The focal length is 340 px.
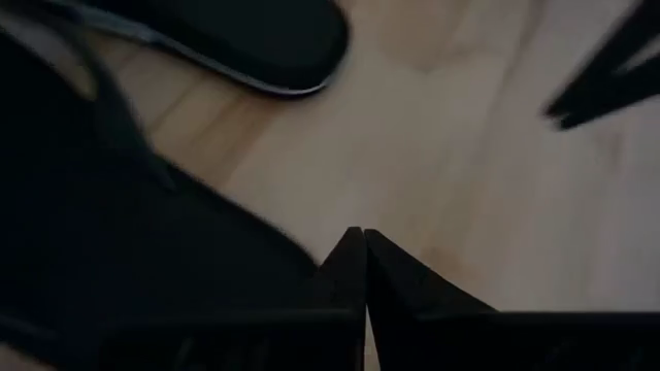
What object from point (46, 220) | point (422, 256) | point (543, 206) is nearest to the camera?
point (46, 220)

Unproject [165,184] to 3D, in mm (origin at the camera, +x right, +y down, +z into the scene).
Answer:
(-77, -2, 153)

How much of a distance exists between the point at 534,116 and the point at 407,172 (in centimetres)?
11.0

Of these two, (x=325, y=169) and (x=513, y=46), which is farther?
(x=513, y=46)

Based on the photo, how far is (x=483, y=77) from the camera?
23.5cm

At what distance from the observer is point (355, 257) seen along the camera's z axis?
0.269 feet

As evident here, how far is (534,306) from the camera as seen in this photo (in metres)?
0.179

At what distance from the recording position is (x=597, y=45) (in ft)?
0.887

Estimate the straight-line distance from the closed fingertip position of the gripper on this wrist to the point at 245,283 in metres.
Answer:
0.062

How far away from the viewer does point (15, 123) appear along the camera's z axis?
0.494 ft

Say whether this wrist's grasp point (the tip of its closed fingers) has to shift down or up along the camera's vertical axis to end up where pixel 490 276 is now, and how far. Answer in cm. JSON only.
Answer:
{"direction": "down", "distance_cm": 2.9}

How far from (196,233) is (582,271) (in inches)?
8.35

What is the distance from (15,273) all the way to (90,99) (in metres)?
0.088

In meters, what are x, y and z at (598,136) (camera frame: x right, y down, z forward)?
(0.189, -0.037, 0.234)

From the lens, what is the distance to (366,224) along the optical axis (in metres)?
0.180

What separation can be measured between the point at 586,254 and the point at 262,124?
0.206 metres

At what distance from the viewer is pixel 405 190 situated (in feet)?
0.629

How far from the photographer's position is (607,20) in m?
0.285

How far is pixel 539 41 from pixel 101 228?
31.7 cm

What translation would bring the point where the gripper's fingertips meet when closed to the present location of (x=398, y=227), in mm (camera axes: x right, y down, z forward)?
(26, 2, 73)

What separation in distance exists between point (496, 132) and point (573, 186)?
0.196ft

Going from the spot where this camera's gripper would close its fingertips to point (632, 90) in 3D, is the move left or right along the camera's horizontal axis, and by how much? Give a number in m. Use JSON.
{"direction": "right", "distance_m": 0.070}

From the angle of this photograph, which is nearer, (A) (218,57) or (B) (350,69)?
(A) (218,57)

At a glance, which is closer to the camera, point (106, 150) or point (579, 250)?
point (106, 150)

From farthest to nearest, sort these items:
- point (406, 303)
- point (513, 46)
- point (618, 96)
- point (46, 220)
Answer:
point (513, 46), point (46, 220), point (618, 96), point (406, 303)

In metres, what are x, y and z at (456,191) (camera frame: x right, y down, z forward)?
(0.073, 0.001, 0.197)

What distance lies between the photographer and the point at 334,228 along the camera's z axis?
176 millimetres
